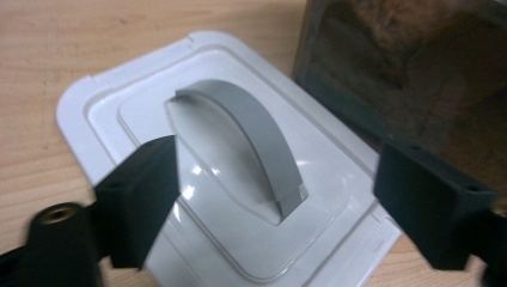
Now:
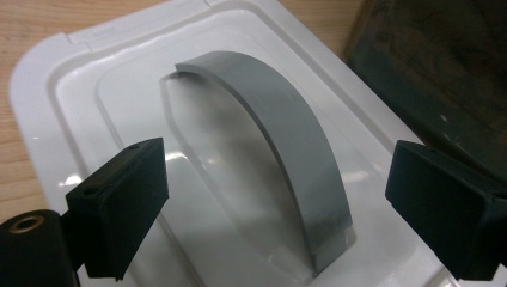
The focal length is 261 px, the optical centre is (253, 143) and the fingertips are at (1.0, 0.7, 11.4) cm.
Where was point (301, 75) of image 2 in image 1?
[264, 93]
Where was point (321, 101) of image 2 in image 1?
[279, 109]
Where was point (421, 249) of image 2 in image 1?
[354, 197]
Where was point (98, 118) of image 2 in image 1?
[122, 132]
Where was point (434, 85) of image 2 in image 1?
[350, 89]
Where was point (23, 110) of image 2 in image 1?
[69, 130]
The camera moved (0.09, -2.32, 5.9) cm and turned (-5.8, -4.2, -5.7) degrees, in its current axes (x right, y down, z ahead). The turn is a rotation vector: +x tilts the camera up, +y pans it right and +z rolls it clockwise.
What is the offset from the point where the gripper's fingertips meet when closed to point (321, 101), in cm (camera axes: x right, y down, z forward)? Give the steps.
Same point in image 1: (279, 109)
Lens distortion: small
Without the rotation = (279, 109) rotated by (5.8, 4.2, 5.7) degrees = (304, 85)
Disparity in x = 304 - 321 = -17 px
Pixels from centre = 304 - 253 = 51 px
Depth = (focal length × move right - pixels from centre × move ahead) / disparity = (261 × 0.09 - 51 × 5.9) / (-17) = (23.49 - 300.9) / (-17) = -277.41 / (-17) = 16.3 cm
Right of the camera = (x - centre x) × depth / focal length = (321 - 253) × 16.3 / 261 = 4.2 cm
Down from the camera = (y - centre y) × depth / focal length = (101 - 143) × 16.3 / 261 = -2.6 cm
From the fingertips = (right, down, depth) - fingertips = (4.2, -2.6, 16.3) - (1.0, 0.7, 11.4) = (3.2, -3.3, 4.9) cm
Between the fingers? no
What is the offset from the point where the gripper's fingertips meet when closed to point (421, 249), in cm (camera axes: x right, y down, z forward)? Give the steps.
Same point in image 1: (354, 197)
Lens distortion: small
Without the rotation = (354, 197) rotated by (5.8, 4.2, 5.7) degrees = (370, 182)
Disparity in y = 182 - 249 = -67 px
Pixels from centre = 182 - 143 = 39 px
Depth = (focal length × move down - pixels from centre × move ahead) / disparity = (261 × (-2.32) - 39 × 5.9) / (-67) = (-605.52 - 230.1) / (-67) = -835.62 / (-67) = 12.5 cm
Right of the camera ≈ 8.2 cm
Down from the camera ≈ 5.1 cm
From the fingertips = (right, down, depth) - fingertips = (8.2, 5.1, 12.5) - (1.0, 0.7, 11.4) = (7.2, 4.4, 1.1) cm
Between the fingers? no
